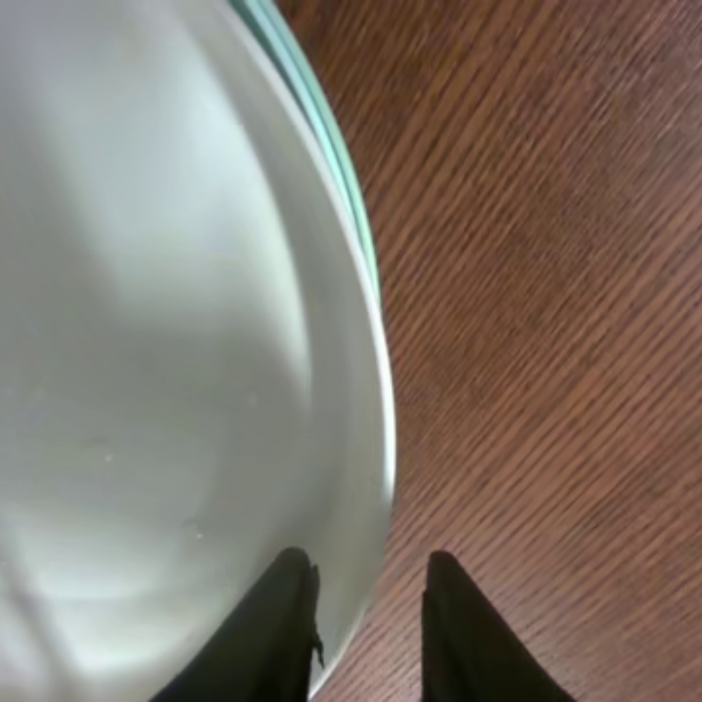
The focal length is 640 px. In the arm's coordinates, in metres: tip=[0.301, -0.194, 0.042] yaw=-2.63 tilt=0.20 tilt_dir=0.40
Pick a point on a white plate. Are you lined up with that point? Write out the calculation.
White plate: at (67, 377)
Spot straight below the gripper: (409, 416)
Gap right in the image: about -0.075 m
Gap up in the image: about 0.008 m
Image right, in the arm's axes = (cos(yaw), sin(yaw)) = (cos(-2.63), sin(-2.63)) = (-0.872, -0.490)
Image up, in the arm's axes = (-sin(yaw), cos(yaw)) = (0.490, -0.872)
Move = gap right * image right + gap up * image up = -0.075 * (-0.872, -0.490) + 0.008 * (0.490, -0.872) = (0.069, 0.030) m
Target = tip + move = (0.301, -0.194) + (0.069, 0.030) = (0.370, -0.164) m
Length of the move = sqrt(0.069^2 + 0.030^2) = 0.075 m
Lined up (within 0.02 m)? 0.075 >= 0.02, so no
